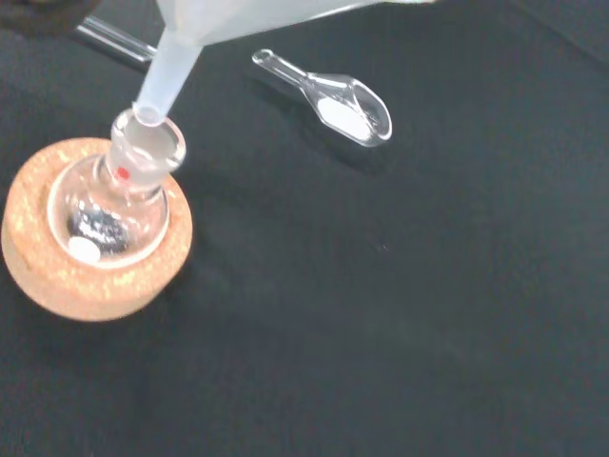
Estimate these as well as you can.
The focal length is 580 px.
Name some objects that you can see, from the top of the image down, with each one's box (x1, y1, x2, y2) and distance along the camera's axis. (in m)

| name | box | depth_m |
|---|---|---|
| glass weighing scoop | [252, 50, 392, 148] | 0.387 |
| round bottom glass flask | [47, 109, 186, 268] | 0.238 |

